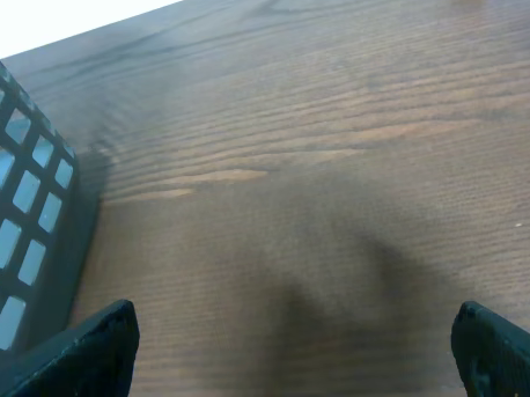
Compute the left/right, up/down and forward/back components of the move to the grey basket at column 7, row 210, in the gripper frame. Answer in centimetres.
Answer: left 15.7 cm, down 2.9 cm, forward 11.0 cm
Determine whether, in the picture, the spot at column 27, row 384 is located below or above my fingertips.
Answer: below
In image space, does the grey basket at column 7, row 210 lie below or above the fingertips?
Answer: above
